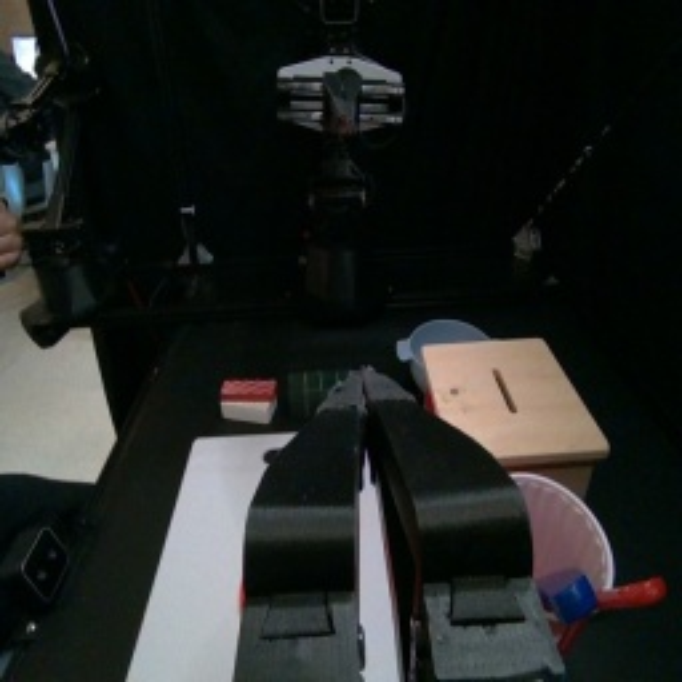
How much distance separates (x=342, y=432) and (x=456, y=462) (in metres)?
0.026

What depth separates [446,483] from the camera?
78 mm

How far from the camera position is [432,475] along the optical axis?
0.081 m

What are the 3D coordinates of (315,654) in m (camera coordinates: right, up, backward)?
(-0.004, -0.037, -0.066)

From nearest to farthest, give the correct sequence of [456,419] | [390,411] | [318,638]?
[318,638]
[390,411]
[456,419]

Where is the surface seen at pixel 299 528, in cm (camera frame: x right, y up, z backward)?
(-0.7, -2.4, -7.2)

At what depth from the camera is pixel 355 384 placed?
12.3 cm

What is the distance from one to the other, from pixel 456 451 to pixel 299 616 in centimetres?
4.0

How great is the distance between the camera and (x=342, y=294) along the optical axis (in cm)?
70.4

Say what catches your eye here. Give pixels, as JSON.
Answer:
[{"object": "wooden box", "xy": [520, 400]}, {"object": "small red toy", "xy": [254, 395]}, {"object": "blue-grey bowl", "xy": [440, 334]}]

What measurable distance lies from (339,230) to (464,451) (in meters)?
0.602

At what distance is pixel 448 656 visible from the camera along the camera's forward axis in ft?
0.214

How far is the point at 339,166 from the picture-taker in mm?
631

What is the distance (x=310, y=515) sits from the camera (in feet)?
0.241

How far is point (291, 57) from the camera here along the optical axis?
733mm

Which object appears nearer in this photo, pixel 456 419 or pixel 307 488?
pixel 307 488

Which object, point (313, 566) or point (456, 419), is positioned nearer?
point (313, 566)

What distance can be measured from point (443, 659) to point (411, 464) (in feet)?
0.090
